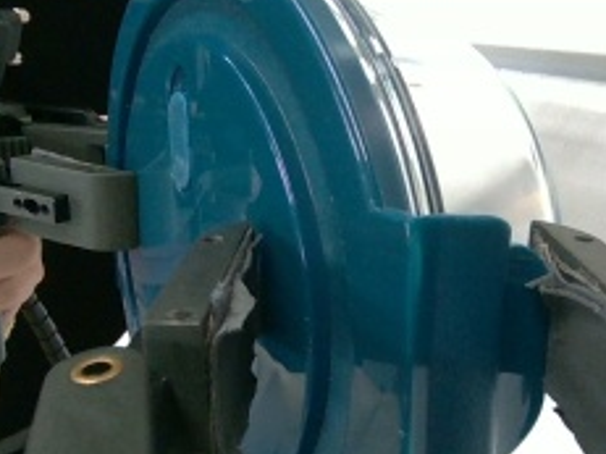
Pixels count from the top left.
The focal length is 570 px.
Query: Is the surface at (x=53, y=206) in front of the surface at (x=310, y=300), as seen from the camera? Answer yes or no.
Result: No
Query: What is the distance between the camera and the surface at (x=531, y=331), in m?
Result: 0.082
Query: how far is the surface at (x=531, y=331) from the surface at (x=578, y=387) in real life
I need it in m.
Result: 0.010
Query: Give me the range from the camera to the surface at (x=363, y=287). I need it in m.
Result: 0.078
